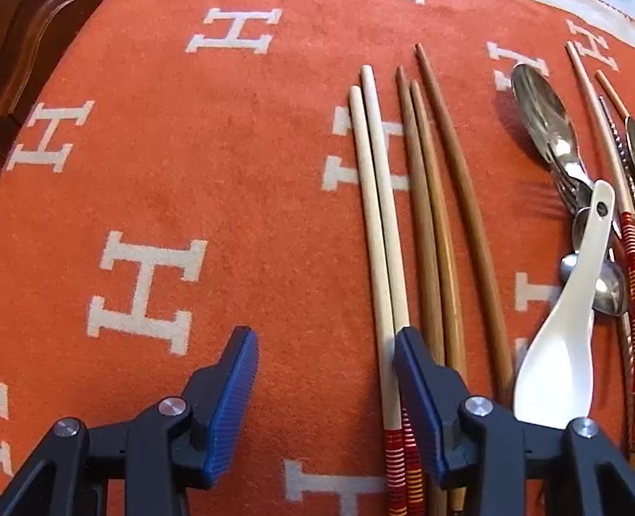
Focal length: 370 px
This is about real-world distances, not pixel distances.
The distance from the spot at <30, 85> to the spot at <233, 284> is 0.30 m.
The z-distance from the camera to the spot at <422, 287> is 0.14 m.
The distance between the lens and the spot at <461, 119> is 0.17 m.
The spot at <401, 409> is at a depth of 0.12 m.
The depth gap between the spot at <453, 406> and the farther spot at <266, 13> is 0.10 m.
